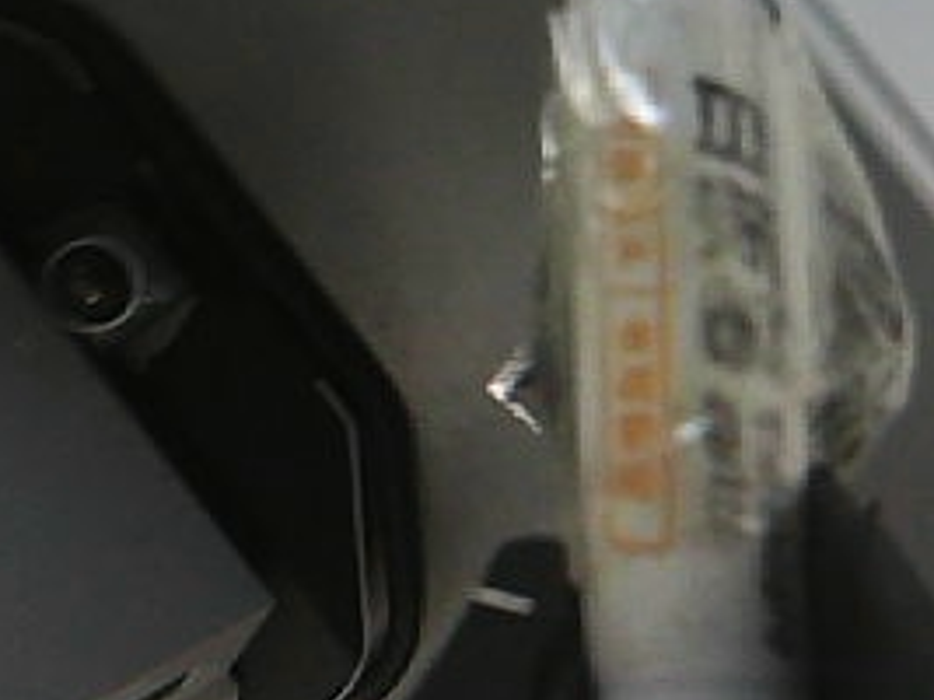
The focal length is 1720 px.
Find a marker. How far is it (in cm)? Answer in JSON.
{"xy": [690, 145], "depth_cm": 11.8}
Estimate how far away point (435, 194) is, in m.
1.077
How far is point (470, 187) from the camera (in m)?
1.078
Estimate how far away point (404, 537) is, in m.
1.039
